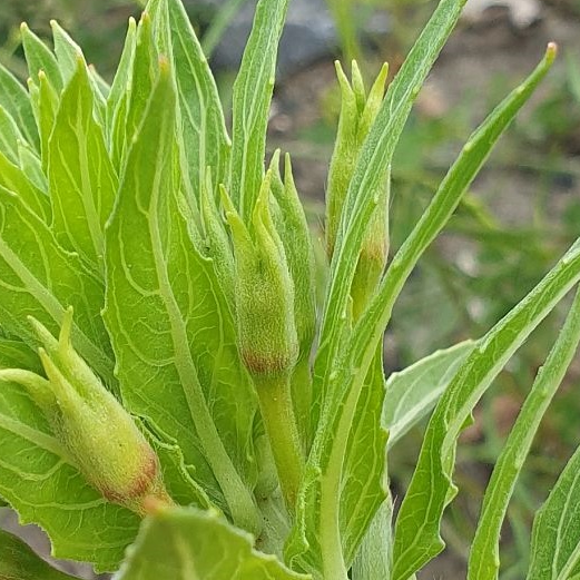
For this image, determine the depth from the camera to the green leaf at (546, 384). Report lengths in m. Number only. 0.176
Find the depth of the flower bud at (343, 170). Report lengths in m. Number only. 0.200
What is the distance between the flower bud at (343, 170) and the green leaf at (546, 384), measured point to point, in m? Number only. 0.042
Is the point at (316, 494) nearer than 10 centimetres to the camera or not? no
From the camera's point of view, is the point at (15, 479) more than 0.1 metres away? yes
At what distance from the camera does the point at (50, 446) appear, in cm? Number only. 17.6
